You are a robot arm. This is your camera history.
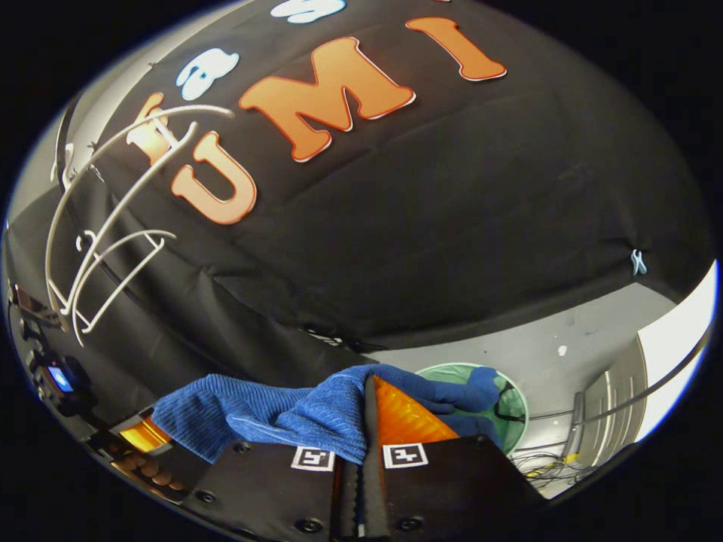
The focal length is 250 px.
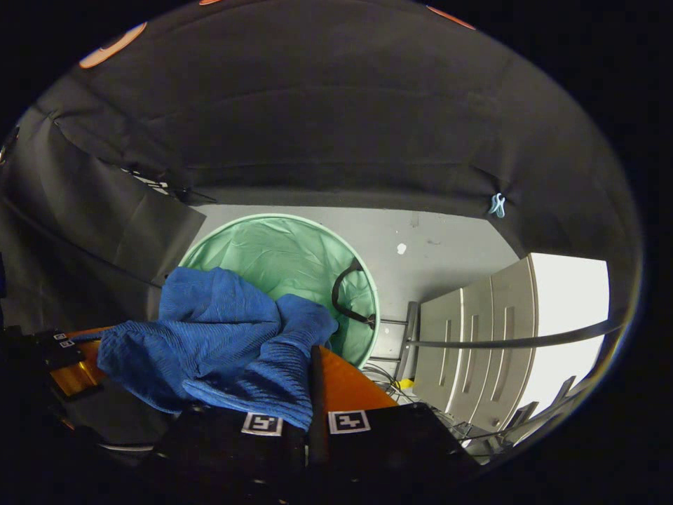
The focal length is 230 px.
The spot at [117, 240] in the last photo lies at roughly 501 millimetres from the camera.
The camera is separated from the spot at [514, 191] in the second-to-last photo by 604 millimetres.
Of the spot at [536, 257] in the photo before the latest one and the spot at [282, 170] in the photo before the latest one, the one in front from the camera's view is the spot at [282, 170] in the photo before the latest one.
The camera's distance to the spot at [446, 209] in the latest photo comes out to 1161 millimetres.
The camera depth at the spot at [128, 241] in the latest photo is 553 millimetres.
